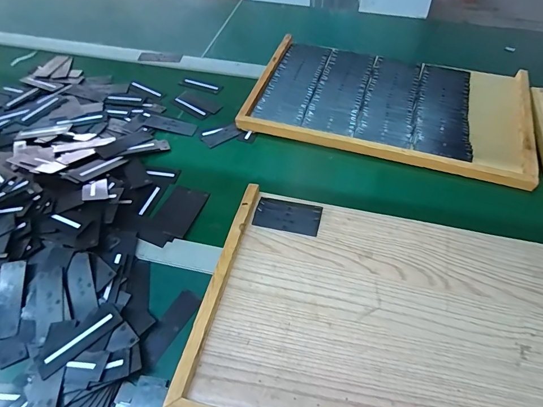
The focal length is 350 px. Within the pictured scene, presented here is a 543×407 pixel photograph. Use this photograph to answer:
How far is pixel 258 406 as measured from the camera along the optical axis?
0.353 m

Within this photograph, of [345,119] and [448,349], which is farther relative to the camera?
[345,119]

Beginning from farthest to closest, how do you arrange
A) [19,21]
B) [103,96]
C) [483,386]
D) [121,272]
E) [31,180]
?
[19,21] > [103,96] > [31,180] > [121,272] > [483,386]

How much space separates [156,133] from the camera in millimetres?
639

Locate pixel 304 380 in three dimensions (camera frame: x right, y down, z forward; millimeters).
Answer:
(37, 193, 366)

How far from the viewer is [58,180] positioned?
52.6 centimetres

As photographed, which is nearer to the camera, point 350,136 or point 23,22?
point 350,136

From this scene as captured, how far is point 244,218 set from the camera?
47.7cm

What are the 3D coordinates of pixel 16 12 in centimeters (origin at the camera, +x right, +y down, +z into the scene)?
(-74.3, -55.9, 108.6)

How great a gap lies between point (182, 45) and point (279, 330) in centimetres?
75.6

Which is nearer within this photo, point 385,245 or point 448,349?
point 448,349

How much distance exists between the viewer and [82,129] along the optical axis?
0.651 metres

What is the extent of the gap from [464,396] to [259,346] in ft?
0.739

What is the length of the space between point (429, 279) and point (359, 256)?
91 millimetres

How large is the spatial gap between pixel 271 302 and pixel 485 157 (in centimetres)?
42.7

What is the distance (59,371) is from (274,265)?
26.1cm

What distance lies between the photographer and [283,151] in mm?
595

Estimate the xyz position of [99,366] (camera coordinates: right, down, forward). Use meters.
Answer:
(-0.183, 0.176, 0.375)

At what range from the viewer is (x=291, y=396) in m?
0.357

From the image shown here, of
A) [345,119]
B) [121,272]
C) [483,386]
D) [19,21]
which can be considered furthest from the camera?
[19,21]

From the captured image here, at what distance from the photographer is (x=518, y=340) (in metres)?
0.371

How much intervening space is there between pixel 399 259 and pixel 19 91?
780mm

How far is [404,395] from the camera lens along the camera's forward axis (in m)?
0.349
